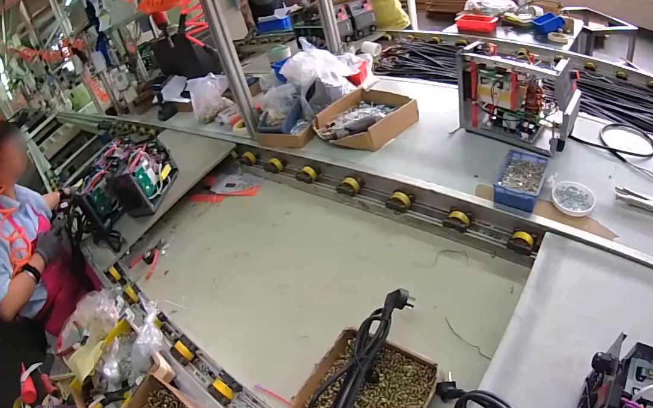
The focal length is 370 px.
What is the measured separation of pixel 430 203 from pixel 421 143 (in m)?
0.218

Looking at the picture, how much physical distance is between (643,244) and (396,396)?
0.567m

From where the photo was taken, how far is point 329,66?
106.0cm

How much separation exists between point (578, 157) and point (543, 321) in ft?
1.570

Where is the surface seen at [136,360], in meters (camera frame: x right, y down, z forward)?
(-0.367, 0.272, 0.575)

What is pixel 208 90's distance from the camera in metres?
1.428

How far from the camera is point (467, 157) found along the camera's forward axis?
85.5 centimetres

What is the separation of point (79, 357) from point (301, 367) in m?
0.510

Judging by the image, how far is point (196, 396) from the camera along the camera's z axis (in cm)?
56.3

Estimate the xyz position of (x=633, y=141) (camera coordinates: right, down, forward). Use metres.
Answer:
(0.821, -0.208, 0.739)

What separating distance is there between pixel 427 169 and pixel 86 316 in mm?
928

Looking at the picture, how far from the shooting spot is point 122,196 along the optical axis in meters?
1.065

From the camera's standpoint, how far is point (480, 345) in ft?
1.872

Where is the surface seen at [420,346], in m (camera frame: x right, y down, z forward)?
(0.164, 0.252, 0.601)

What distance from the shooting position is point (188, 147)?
1366 mm

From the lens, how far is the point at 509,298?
2.043ft

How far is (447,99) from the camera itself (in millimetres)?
1086
